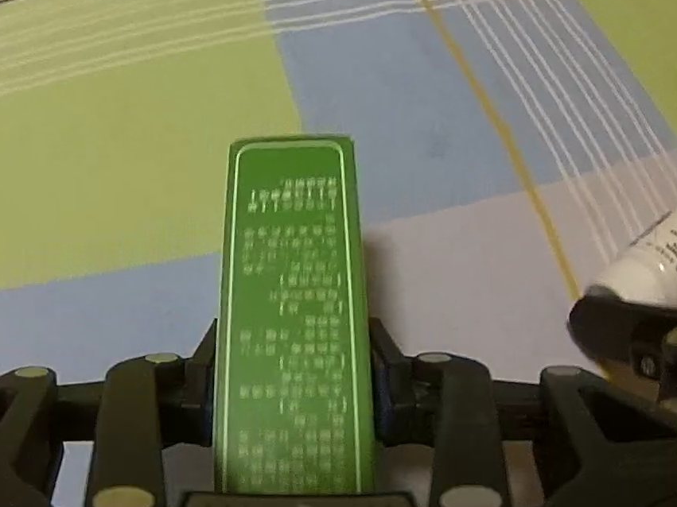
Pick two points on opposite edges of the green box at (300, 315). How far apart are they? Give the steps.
True size ~ 2.9 cm
Edge pixels: (219, 315), (367, 315)
Apparent size = 367 - 219 = 148 px
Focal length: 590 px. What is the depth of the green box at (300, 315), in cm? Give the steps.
Depth = focal length * true size / apparent size = 590 * 2.9 / 148 = 11.6 cm
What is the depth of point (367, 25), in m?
0.246
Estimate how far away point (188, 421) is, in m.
0.104
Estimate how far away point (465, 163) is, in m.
0.204
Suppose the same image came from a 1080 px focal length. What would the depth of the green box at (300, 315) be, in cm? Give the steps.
Depth = focal length * true size / apparent size = 1080 * 2.9 / 148 = 21.2 cm
